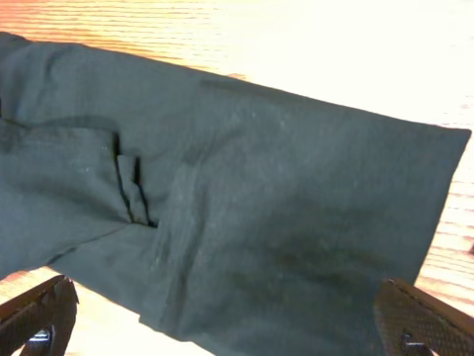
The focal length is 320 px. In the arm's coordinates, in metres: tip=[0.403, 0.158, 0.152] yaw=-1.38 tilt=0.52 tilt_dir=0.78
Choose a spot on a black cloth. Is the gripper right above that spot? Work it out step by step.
Black cloth: pixel (279, 192)
Where the gripper would land: (289, 221)
Error right in the image ≈ -0.008 m
Error up in the image ≈ 0.023 m
Image right, in the arm's axes = (cos(yaw), sin(yaw)) = (cos(-1.38), sin(-1.38)) = (0.190, -0.982)
Image up, in the arm's axes = (-sin(yaw), cos(yaw)) = (0.982, 0.190)
Move = error right × image right + error up × image up = -0.008 × (0.190, -0.982) + 0.023 × (0.982, 0.190) = (0.021, 0.012) m
Goal = tip + move = (0.403, 0.158) + (0.021, 0.012) = (0.424, 0.170) m
Distance to move = √(0.021² + 0.012²) = 0.024 m
Lined up (within 0.02 m)? 0.024 ≥ 0.02, so no
